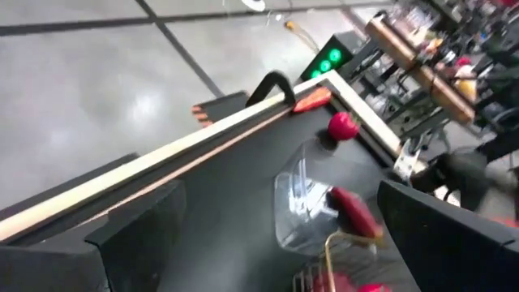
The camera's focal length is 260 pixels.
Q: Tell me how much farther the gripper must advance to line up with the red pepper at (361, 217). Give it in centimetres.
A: approximately 32.9 cm
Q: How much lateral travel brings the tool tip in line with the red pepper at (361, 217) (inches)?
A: right: 7.1 in
